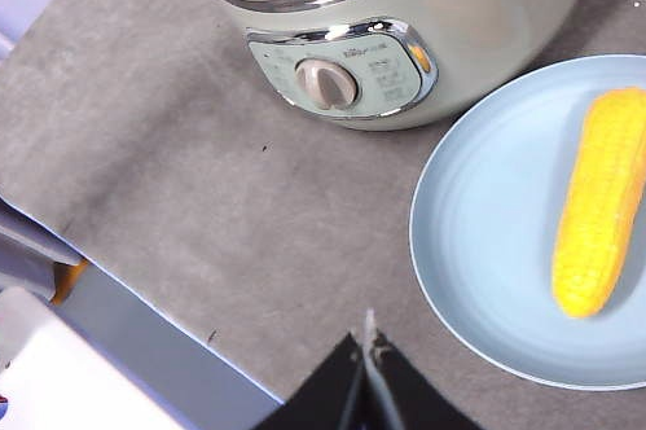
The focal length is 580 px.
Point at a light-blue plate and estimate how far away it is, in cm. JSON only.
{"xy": [486, 183], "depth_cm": 37.4}
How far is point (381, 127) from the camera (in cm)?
40.2
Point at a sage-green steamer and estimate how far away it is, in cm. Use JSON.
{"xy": [460, 1], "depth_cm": 31.7}
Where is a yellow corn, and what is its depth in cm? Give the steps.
Location: (609, 198)
Edges: (576, 318), (632, 87)
Apparent size = √((632 − 576)² + (318 − 87)²) = 238 px
Actual size ≈ 13.2 cm
Depth = focal length × actual size ÷ apparent size = 580 × 13.2 ÷ 238 = 32.2 cm
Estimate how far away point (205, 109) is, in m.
0.53
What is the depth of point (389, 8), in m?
0.31
